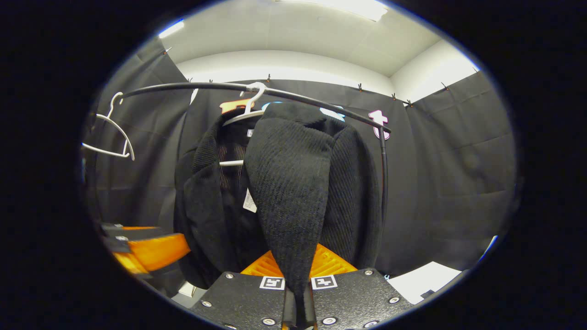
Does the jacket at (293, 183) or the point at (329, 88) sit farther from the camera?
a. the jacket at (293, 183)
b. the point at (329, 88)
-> b
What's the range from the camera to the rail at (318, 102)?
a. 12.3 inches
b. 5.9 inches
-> a
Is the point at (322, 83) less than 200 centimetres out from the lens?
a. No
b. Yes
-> b
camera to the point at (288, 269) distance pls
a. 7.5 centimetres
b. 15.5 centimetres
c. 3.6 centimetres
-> a
